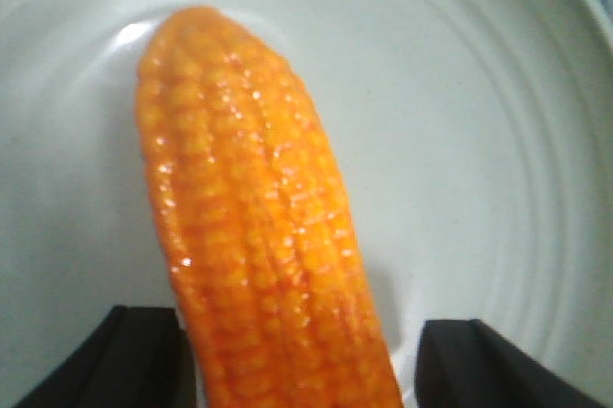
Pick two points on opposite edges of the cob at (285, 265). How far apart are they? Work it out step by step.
Actual size ≈ 3.6 cm
Opposite edges: (177, 296), (357, 246)
Size in the image = √((357 - 177)² + (296 - 246)²) = 187 px
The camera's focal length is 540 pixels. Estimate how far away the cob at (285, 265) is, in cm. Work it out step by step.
Distance = focal length · actual size / size in the image = 540 · 3.6 / 187 = 10.4 cm
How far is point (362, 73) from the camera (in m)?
0.14
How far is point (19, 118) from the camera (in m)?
0.12
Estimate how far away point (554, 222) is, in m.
0.15
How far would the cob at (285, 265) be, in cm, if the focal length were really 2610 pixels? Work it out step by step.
Distance = focal length · actual size / size in the image = 2610 · 3.6 / 187 = 50.2 cm
